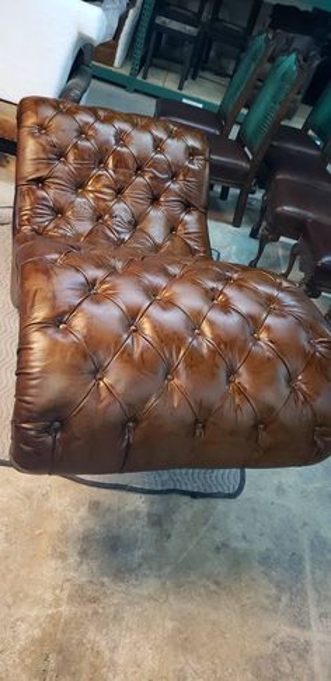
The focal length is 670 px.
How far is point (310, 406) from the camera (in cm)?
211.5
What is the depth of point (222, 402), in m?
2.05
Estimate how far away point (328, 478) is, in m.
2.80
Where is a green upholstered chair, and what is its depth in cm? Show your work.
Pixel: (257, 129)
Opposite edges: (233, 223), (298, 54)
Apparent size = sqrt((298 - 233)**2 + (223 - 54)**2) = 181 px
Actual size ~ 101.8 cm
Depth = focal length * actual size / apparent size = 670 * 101.8 / 181 = 376.8 cm
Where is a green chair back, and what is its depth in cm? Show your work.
Pixel: (271, 103)
Opposite edges: (247, 149), (296, 54)
Apparent size = sqrt((296 - 247)**2 + (149 - 54)**2) = 107 px
Actual size ~ 59.1 cm
Depth = focal length * actual size / apparent size = 670 * 59.1 / 107 = 370.1 cm
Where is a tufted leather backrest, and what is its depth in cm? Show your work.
Pixel: (110, 179)
Opposite edges: (18, 153), (205, 205)
Apparent size = sqrt((205 - 18)**2 + (205 - 153)**2) = 194 px
Actual size ~ 78.4 cm
Depth = focal length * actual size / apparent size = 670 * 78.4 / 194 = 270.8 cm
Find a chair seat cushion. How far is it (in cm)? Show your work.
Pixel: (188, 115)
Opposite edges: (156, 104), (220, 125)
Apparent size = sqrt((220 - 156)**2 + (125 - 104)**2) = 67 px
Actual size ~ 40.6 cm
Depth = focal length * actual size / apparent size = 670 * 40.6 / 67 = 406.0 cm
